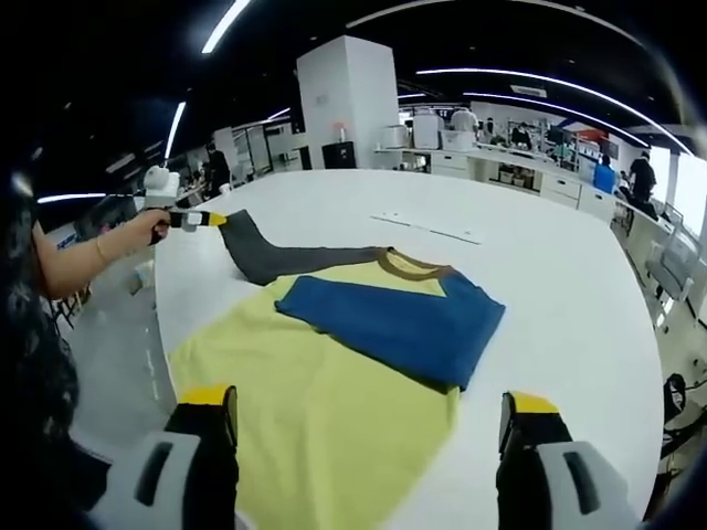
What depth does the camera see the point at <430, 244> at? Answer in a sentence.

The range from the camera to the point at <430, 244> is 457 millimeters.

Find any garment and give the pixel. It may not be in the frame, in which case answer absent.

<331, 364>

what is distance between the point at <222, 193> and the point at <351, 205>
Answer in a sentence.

Between the point at <222, 193> and the point at <351, 205>, the distance is 1328 millimeters.

